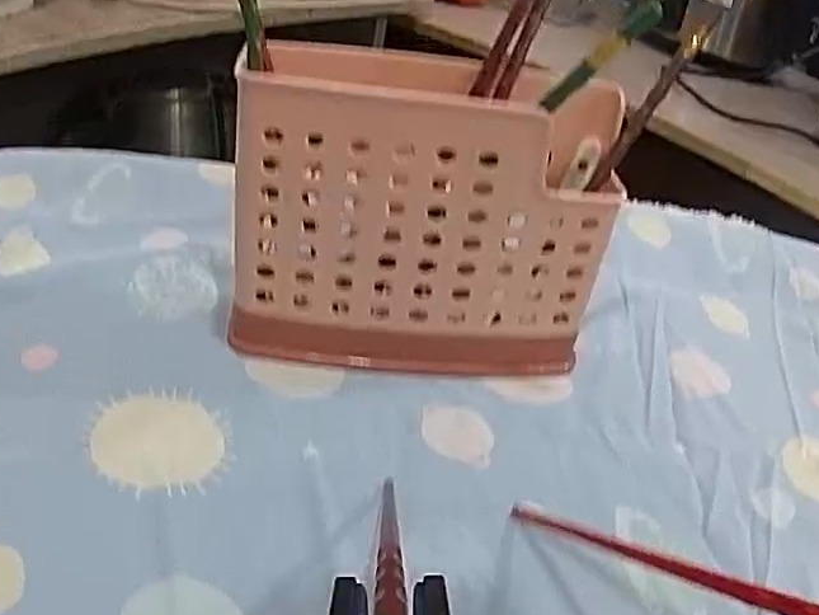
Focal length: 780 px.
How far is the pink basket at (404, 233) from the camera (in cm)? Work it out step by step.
Real size: about 18.1 cm
Opposite edges: (236, 196), (612, 229)
Size in the image = sqrt((612 - 236)^2 + (229 - 196)^2) = 377 px
Depth = focal length * real size / size in the image = 780 * 18.1 / 377 = 37.4 cm
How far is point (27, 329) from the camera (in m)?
0.39
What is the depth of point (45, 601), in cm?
26.8
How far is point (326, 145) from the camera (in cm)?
32.8
